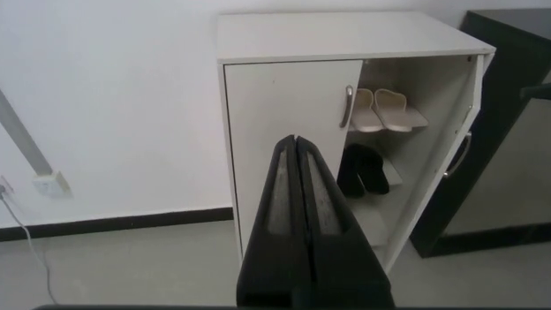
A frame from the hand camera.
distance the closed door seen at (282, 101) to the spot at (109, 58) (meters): 0.475
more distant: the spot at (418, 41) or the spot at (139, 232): spot at (139, 232)
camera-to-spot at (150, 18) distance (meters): 0.661
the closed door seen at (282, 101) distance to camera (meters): 0.519
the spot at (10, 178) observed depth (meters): 0.875
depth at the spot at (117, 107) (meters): 0.778
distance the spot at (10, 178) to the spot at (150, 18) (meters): 0.691
